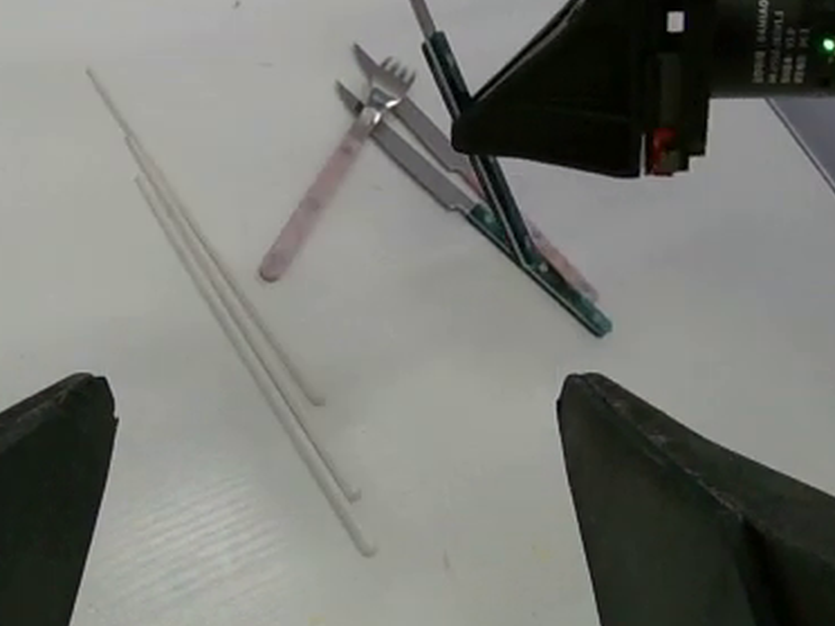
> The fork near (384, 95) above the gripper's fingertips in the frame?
Yes.
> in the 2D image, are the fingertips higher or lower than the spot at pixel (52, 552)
The fingertips are higher in the 2D image.
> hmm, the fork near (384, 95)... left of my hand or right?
Looks like right.
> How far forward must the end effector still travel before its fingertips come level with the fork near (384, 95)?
Close to 14.8 inches.
